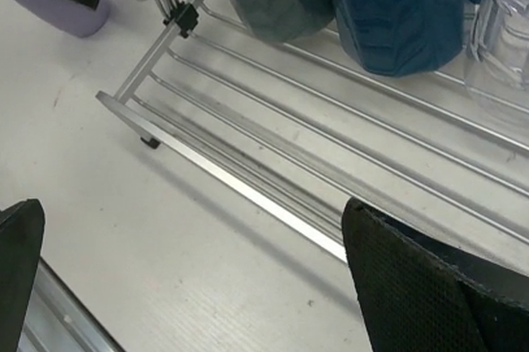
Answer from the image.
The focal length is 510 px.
> Does moving the gripper forward 9 centimetres result in the fingertips passing the rack at (296, 129)?
A: No B: Yes
A
> So in this frame, is the rack at (296, 129) off to the right or the left of the gripper?
A: right B: left
A
